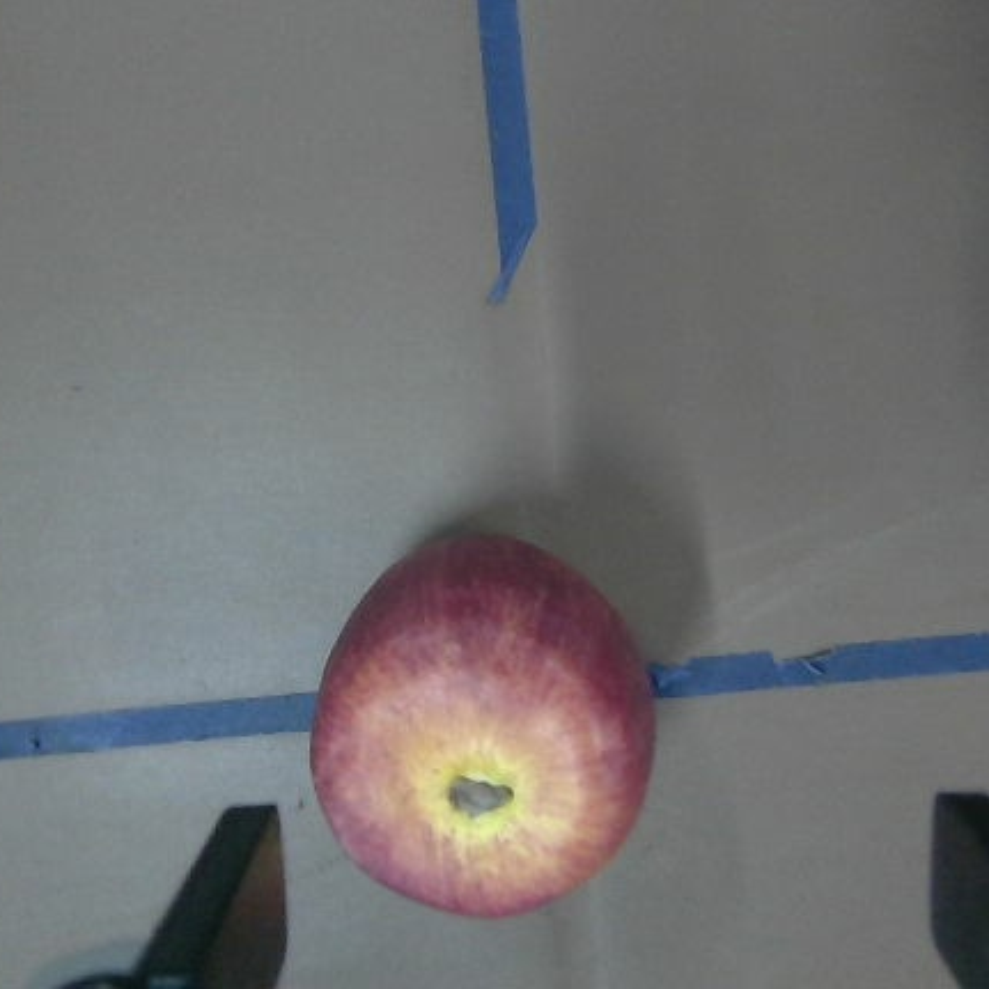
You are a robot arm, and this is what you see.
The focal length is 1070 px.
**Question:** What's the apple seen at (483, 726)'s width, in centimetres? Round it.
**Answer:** 7cm

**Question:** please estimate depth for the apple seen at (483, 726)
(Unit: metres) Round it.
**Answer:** 0.20m

